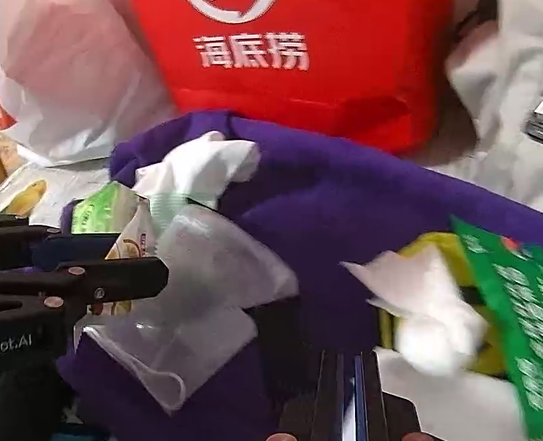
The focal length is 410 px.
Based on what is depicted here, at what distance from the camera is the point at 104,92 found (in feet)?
1.120

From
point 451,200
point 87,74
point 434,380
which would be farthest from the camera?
point 87,74

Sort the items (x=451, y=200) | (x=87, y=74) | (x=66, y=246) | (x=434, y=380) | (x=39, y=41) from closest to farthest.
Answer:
1. (x=434, y=380)
2. (x=66, y=246)
3. (x=451, y=200)
4. (x=39, y=41)
5. (x=87, y=74)

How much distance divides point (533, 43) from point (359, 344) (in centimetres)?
19.3

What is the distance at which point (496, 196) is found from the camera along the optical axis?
0.653ft

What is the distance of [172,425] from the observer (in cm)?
18.9

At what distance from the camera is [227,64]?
0.284 metres

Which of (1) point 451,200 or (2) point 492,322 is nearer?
(2) point 492,322

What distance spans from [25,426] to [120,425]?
7.1 centimetres

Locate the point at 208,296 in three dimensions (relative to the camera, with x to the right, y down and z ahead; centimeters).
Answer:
(-3.6, 4.2, 22.3)

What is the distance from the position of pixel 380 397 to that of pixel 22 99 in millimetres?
371

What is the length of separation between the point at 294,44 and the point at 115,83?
192 millimetres

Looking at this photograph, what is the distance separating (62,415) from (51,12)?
315mm

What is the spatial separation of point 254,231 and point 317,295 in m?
0.068

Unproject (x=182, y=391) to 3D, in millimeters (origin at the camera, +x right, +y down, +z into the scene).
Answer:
(-50, 89, 199)

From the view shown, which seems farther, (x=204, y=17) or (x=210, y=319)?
(x=204, y=17)

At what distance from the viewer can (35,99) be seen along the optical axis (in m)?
0.310

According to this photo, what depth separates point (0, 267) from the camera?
6.42 inches

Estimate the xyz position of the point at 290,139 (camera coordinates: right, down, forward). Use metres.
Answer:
(0.012, -0.056, 0.277)

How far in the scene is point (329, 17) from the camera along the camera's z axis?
214 millimetres

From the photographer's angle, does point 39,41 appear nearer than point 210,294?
No

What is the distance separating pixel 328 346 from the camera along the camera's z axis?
20.0cm

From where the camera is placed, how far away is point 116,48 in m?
0.335
